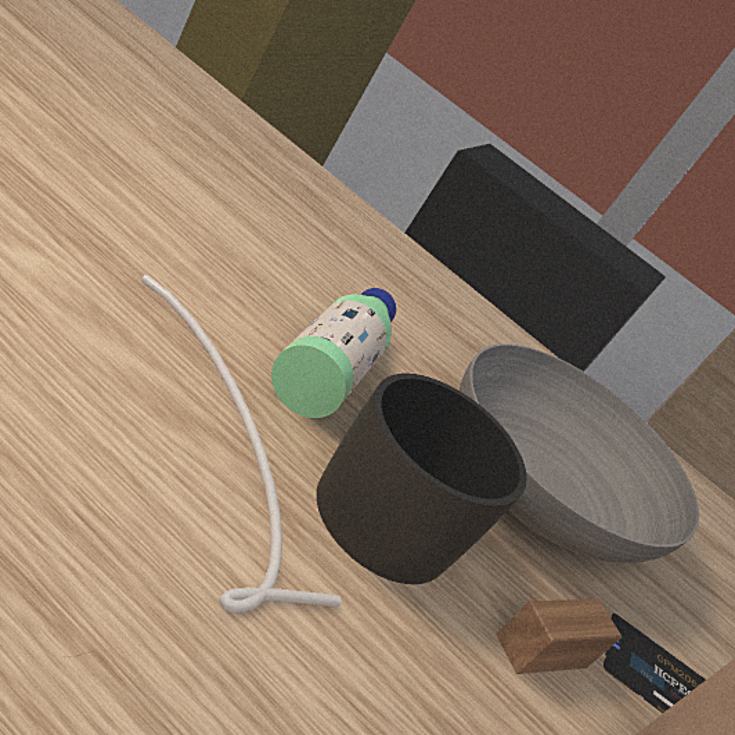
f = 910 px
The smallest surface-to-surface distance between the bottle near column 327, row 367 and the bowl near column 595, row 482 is 6 centimeters.
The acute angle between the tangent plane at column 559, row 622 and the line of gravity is 90 deg.
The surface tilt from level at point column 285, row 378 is 90 deg.
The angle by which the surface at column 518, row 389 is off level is 49 deg.
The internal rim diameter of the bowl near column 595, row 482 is 18 centimeters.
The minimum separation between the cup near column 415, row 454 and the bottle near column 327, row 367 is 2 centimeters.
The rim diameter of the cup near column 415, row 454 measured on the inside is 9 centimeters.
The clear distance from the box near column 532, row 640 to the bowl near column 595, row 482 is 4 centimeters.
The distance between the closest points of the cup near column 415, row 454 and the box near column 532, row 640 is 4 centimeters.
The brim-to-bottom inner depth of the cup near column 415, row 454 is 7 centimeters.
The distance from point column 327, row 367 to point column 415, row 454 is 8 centimeters.
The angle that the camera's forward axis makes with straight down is 60 deg.
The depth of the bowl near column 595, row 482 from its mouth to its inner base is 5 centimeters.
